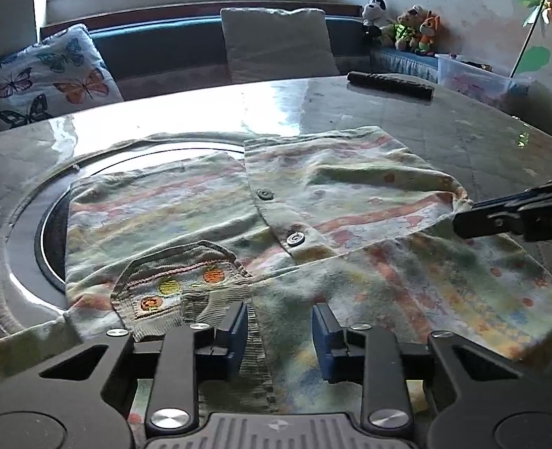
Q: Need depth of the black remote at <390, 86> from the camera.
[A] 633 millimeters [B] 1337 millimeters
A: A
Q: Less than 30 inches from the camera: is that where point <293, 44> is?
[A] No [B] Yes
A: A
